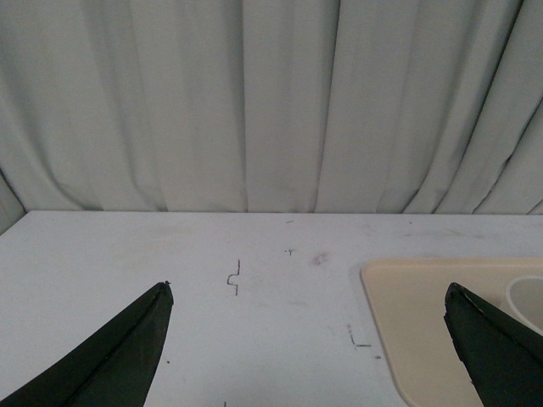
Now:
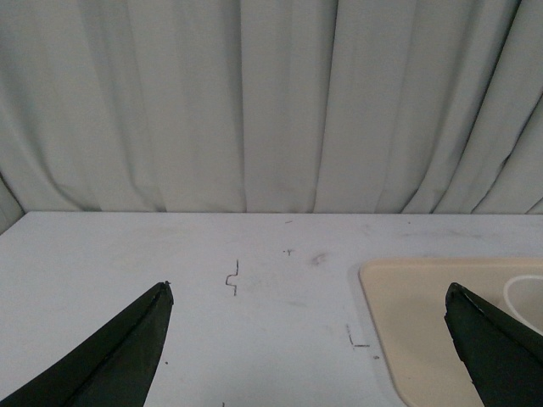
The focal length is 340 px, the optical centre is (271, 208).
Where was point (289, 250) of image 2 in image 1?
[290, 250]
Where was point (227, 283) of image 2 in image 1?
[229, 283]
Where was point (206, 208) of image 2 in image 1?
[207, 207]
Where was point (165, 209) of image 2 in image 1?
[167, 209]
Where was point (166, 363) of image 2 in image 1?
[168, 362]
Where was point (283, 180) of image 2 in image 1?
[285, 179]
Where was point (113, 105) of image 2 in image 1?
[115, 104]
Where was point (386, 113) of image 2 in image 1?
[388, 113]
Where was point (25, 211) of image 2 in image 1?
[27, 210]
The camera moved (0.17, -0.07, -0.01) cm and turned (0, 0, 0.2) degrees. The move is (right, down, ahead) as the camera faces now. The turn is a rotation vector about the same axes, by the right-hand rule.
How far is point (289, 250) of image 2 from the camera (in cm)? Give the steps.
In image 1: (290, 250)
Lens distortion: small
Corrected for the turn = (290, 250) rotated by (0, 0, -0.2) degrees = (290, 250)
Disparity in x = 290 - 289 = 1 px, too small to triangulate
Depth ~ 52.5 cm
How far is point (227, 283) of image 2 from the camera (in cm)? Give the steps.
In image 1: (229, 283)
Lens distortion: small
Corrected for the turn = (229, 283) rotated by (0, 0, -0.2) degrees = (229, 283)
Disparity in x = 229 - 227 = 2 px, too small to triangulate
Depth ~ 46.0 cm
